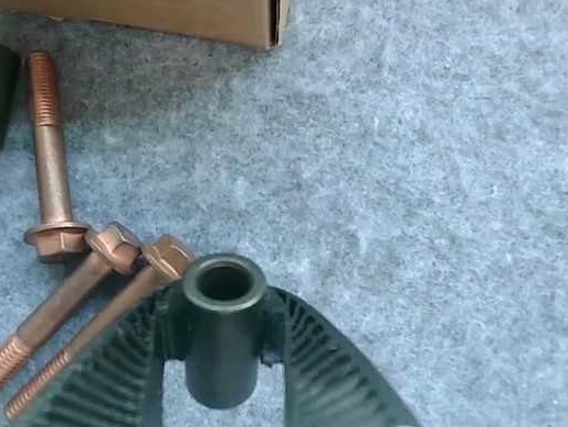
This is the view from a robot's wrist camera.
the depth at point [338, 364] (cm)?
Looks like 9.6cm.
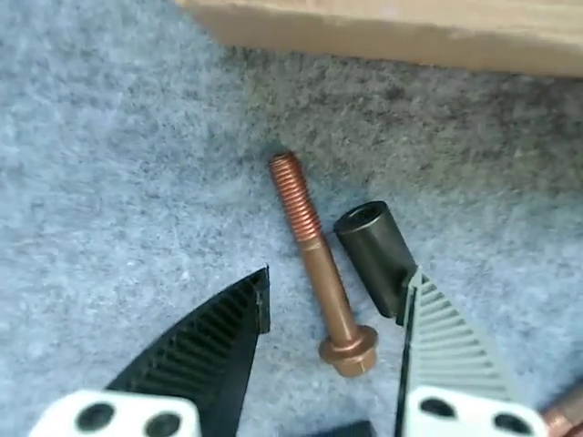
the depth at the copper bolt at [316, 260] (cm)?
Looks like 12.2cm.
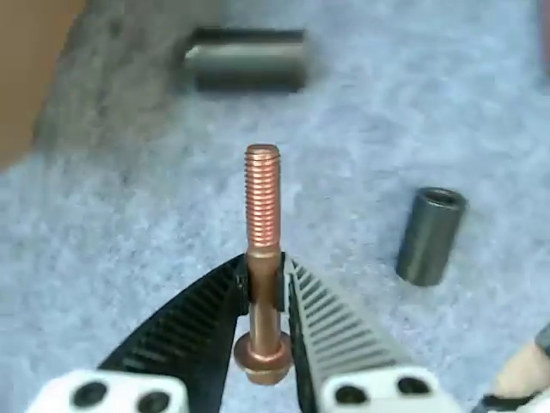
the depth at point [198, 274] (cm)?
Looks like 15.7cm.
